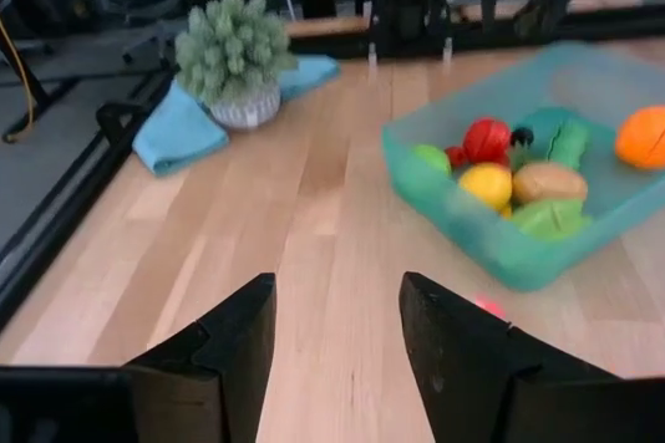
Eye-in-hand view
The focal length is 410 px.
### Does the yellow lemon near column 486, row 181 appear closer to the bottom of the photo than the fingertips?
no

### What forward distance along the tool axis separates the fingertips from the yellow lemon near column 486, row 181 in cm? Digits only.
23.4

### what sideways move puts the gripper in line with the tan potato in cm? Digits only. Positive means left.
-19.2

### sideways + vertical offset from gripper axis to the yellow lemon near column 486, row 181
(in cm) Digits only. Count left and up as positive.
(-14.6, -2.7)

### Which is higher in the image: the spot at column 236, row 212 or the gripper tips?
the spot at column 236, row 212

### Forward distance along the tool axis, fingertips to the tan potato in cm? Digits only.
23.1

